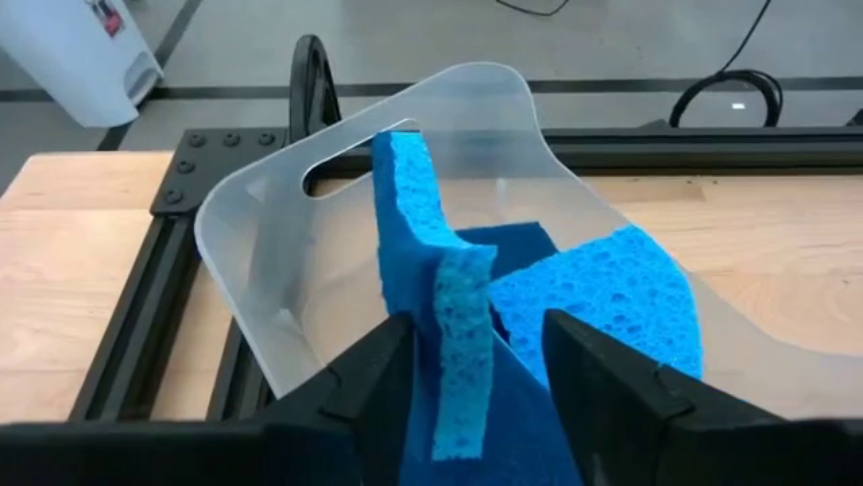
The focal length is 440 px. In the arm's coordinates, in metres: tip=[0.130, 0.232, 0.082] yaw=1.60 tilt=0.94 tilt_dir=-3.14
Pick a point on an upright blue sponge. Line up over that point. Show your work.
Upright blue sponge: pixel (452, 324)
Spot straight below the gripper: (475, 324)
Offset right in the image ≈ -0.006 m
Offset up in the image ≈ -0.004 m
Image right, in the arm's axes = (cos(yaw), sin(yaw)) = (cos(1.60), sin(1.60)) = (-0.029, 1.000)
Image up, in the arm's axes = (-sin(yaw), cos(yaw)) = (-1.000, -0.029)
Move = offset right × image right + offset up × image up = -0.006 × (-0.029, 1.000) + (-0.004) × (-1.000, -0.029) = (0.004, -0.006) m
Target = tip + move = (0.130, 0.232) + (0.004, -0.006) = (0.134, 0.226) m
Length of the move = √(0.004² + (-0.006)²) = 0.007 m
Lined up before the move (within 0.02 m)? 0.007 < 0.02, so yes
